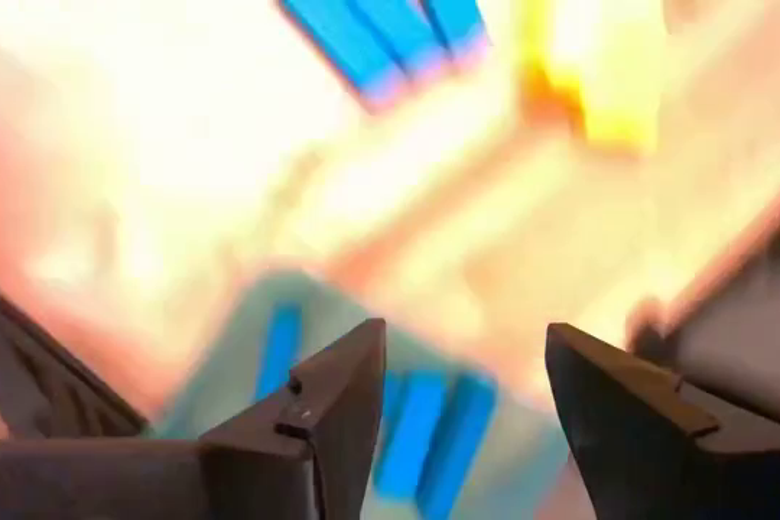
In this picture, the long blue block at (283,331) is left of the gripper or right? Should be left.
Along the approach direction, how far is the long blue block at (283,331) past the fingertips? Roughly 13.4 centimetres ahead of the tips.
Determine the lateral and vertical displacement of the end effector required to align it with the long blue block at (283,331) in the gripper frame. It's 8.7 centimetres to the left and 6.8 centimetres down.
